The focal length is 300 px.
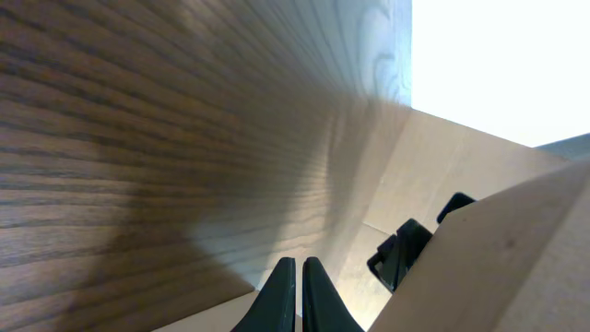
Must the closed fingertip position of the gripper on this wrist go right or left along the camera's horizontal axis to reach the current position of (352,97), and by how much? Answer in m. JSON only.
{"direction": "right", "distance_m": 0.059}

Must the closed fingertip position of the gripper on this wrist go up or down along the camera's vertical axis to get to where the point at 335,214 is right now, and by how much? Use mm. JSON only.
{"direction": "down", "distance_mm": 46}

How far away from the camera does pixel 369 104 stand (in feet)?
1.314

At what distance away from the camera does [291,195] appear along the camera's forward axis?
0.266 m

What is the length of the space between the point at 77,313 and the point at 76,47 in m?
0.092

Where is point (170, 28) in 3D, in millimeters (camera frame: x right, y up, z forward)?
(-40, 44, 94)

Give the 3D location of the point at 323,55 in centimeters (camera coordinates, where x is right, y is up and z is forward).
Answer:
(1.8, 7.7, 20.7)

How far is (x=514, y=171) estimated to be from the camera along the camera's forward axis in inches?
34.22

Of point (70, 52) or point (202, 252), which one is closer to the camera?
point (70, 52)

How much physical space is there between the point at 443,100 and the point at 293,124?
27.64 inches

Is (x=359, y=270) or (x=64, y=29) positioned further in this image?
(x=359, y=270)

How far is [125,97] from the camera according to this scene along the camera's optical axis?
9.1 cm

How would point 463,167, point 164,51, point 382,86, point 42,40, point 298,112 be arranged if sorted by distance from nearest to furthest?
point 42,40 < point 164,51 < point 298,112 < point 382,86 < point 463,167

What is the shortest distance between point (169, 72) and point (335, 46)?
14.9 cm

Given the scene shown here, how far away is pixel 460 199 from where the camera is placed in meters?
0.302

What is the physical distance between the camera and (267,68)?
0.153 meters

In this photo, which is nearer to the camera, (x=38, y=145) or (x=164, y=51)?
(x=38, y=145)

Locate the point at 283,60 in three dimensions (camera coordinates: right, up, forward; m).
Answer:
(-0.008, 0.058, 0.163)

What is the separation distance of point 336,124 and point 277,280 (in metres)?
0.238

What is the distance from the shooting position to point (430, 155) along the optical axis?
3.083 ft

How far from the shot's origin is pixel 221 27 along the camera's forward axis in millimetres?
114

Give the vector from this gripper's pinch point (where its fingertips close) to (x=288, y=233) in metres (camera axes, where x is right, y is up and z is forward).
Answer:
(-0.009, -0.035, 0.211)

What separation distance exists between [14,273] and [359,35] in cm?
26.1

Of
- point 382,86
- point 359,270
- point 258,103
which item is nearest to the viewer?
point 258,103

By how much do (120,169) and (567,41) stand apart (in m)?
0.536

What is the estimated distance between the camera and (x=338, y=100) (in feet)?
0.908

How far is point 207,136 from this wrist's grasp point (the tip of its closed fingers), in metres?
0.071
